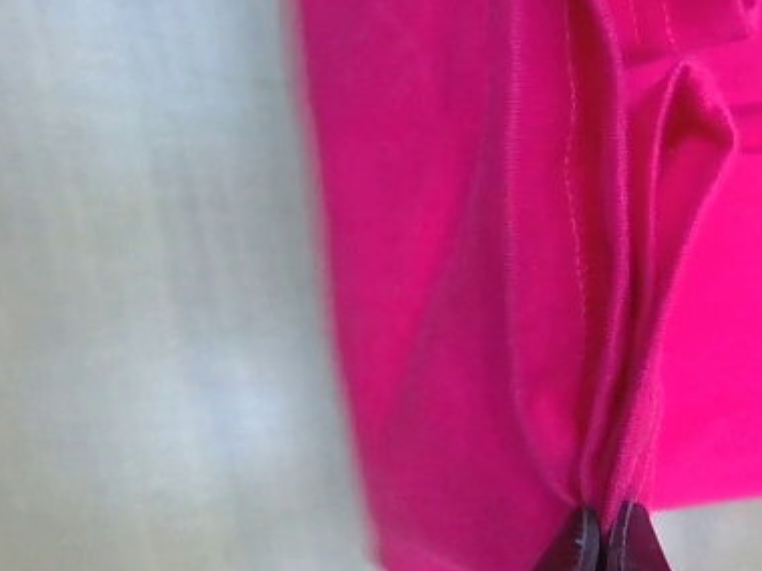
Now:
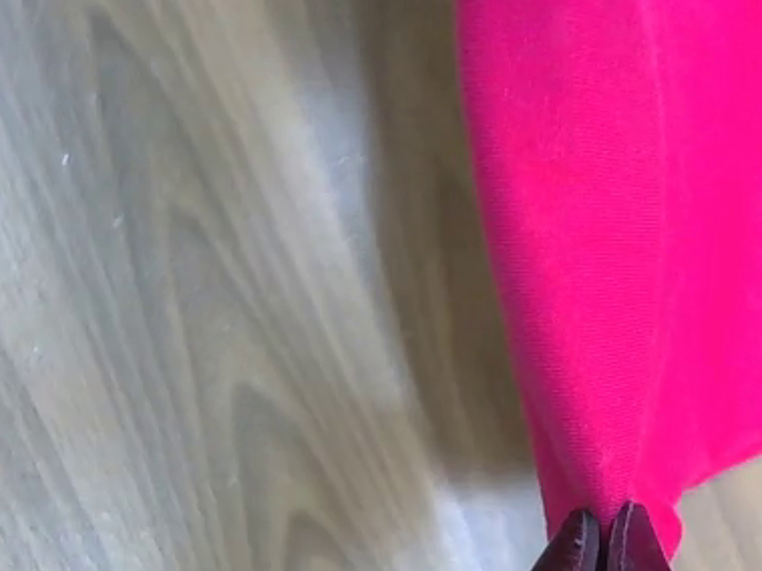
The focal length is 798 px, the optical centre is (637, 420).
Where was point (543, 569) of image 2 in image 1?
on the gripper
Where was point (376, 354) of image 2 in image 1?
hidden
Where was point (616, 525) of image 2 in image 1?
on the gripper
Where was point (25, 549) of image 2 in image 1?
[301, 478]
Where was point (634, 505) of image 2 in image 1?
on the gripper
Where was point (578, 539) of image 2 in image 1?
on the gripper
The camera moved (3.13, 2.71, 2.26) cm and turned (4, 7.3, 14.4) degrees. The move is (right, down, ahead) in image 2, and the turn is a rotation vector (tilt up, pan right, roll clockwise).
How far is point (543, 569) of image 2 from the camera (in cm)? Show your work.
Match in image 1: it moves with the camera, so can't triangulate
Estimated depth ≈ 10.9 cm
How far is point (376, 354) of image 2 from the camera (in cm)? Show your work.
Match in image 1: hidden, so can't triangulate
Estimated depth ≈ 21.2 cm
